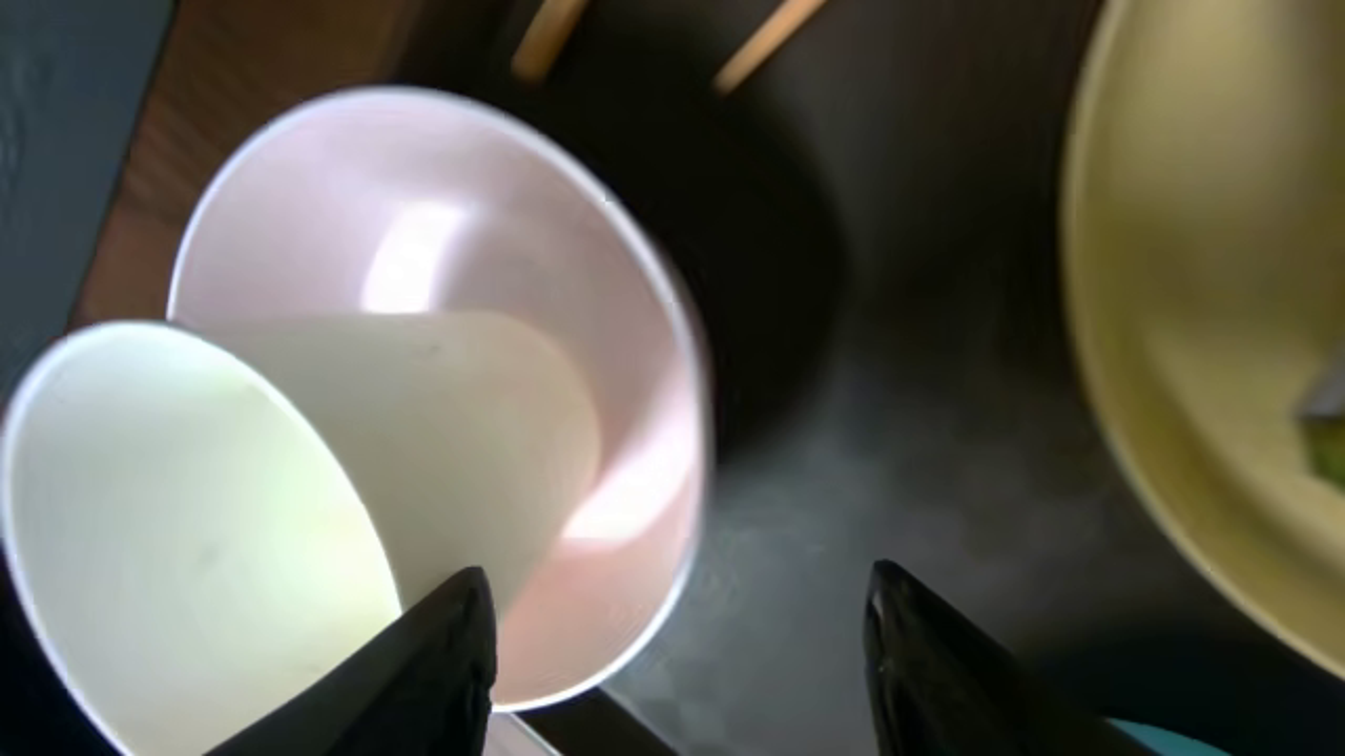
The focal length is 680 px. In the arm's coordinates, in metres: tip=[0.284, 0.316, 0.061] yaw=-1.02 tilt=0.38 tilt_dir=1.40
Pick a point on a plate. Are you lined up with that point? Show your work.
Plate: at (1198, 276)
Where the gripper would land: (752, 474)
Offset right in the picture: about 0.081 m
Offset up in the picture: about 0.046 m
Picture right, in the arm's axes = (cos(yaw), sin(yaw)) = (cos(-1.02), sin(-1.02)) = (0.523, -0.852)
Picture up, in the arm's axes = (-sin(yaw), cos(yaw)) = (0.852, 0.523)
Move = offset right * picture right + offset up * picture up = 0.081 * (0.523, -0.852) + 0.046 * (0.852, 0.523) = (0.082, -0.045) m
Goal = tip + move = (0.284, 0.316) + (0.082, -0.045) = (0.366, 0.271) m
Distance to move = sqrt(0.082^2 + (-0.045)^2) = 0.094 m
Lined up (within 0.02 m)? 0.094 >= 0.02, so no
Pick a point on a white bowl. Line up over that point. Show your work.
White bowl: at (486, 276)
Where the gripper would land: (752, 474)
Offset right in the picture: about -0.062 m
Offset up in the picture: about 0.045 m
Picture right, in the arm's axes = (cos(yaw), sin(yaw)) = (cos(-1.02), sin(-1.02)) = (0.523, -0.852)
Picture up, in the arm's axes = (-sin(yaw), cos(yaw)) = (0.852, 0.523)
Move = offset right * picture right + offset up * picture up = -0.062 * (0.523, -0.852) + 0.045 * (0.852, 0.523) = (0.006, 0.076) m
Goal = tip + move = (0.284, 0.316) + (0.006, 0.076) = (0.290, 0.392) m
Distance to move = sqrt(0.006^2 + 0.076^2) = 0.076 m
Lined up before moving (within 0.02 m)? 0.076 >= 0.02, so no
